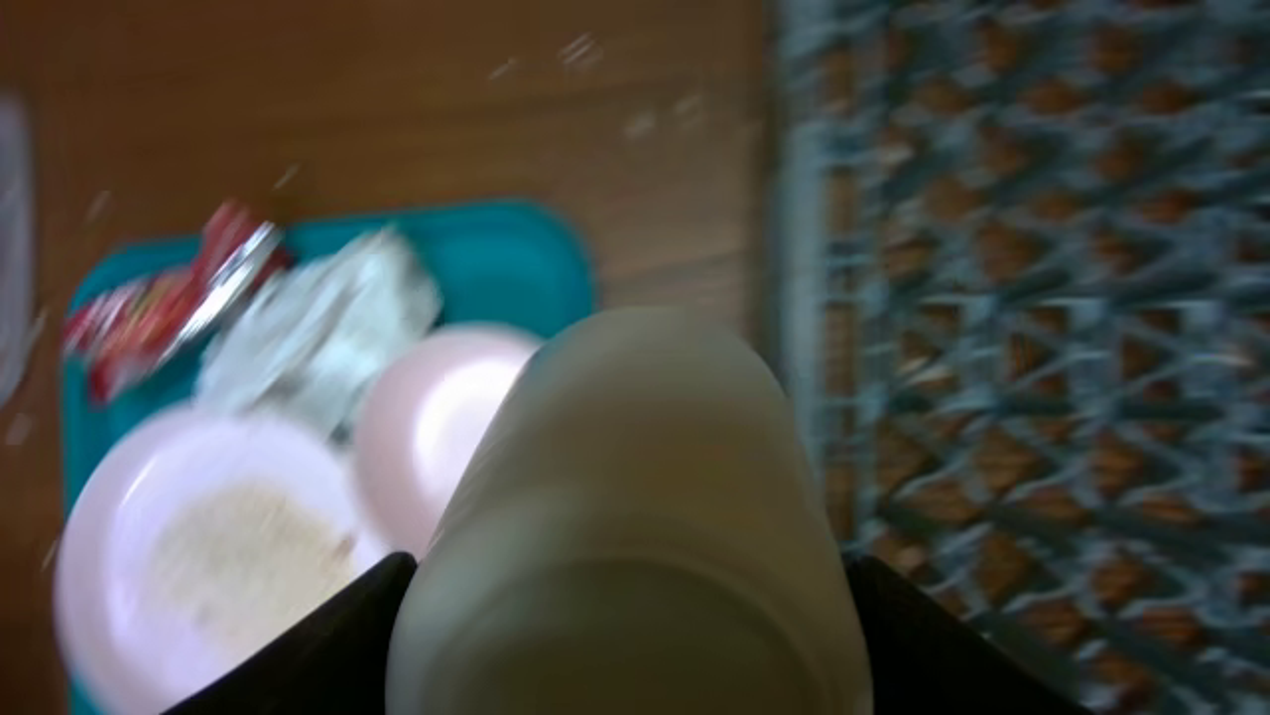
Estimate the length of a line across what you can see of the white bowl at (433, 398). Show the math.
Real span ≈ 11.5 cm
Opposite edges: (373, 515), (478, 323)
Apparent span = sqrt((478 - 373)^2 + (515 - 323)^2) = 219 px
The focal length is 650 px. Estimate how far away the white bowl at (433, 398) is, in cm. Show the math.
Distance = focal length * real span / apparent span = 650 * 11.5 / 219 = 34.1 cm
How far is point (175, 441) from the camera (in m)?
0.355
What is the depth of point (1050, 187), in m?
0.326
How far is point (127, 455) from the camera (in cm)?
35.2
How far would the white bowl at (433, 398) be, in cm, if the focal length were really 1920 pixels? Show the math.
Distance = focal length * real span / apparent span = 1920 * 11.5 / 219 = 100.8 cm
